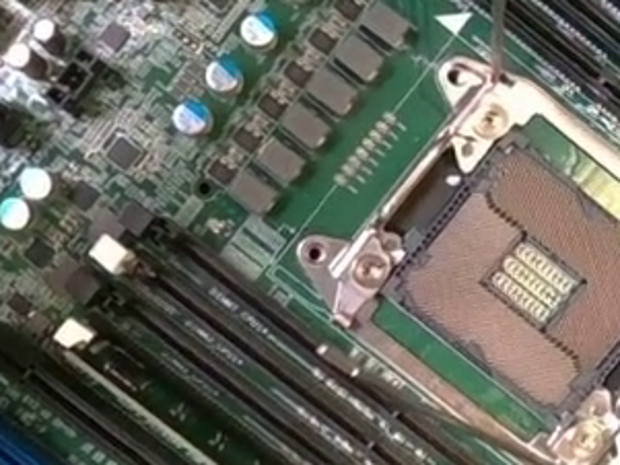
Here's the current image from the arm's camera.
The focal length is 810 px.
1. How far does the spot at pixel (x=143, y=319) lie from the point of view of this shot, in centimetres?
20.0 cm
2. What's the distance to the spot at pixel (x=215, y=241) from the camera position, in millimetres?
206 mm
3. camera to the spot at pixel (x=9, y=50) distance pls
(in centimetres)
20.3 cm
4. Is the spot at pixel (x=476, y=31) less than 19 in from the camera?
Yep
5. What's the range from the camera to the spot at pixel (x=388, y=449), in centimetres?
20.4 cm
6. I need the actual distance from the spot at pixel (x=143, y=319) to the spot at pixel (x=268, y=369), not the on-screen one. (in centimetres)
3.4 cm
